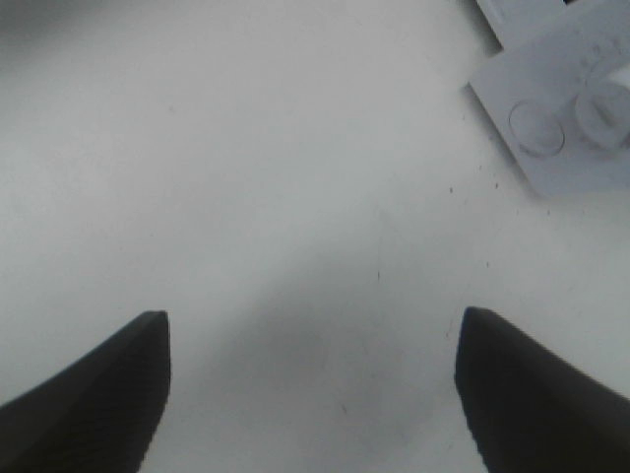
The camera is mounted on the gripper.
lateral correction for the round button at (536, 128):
Right
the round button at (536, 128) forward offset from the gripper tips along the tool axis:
7.2 inches
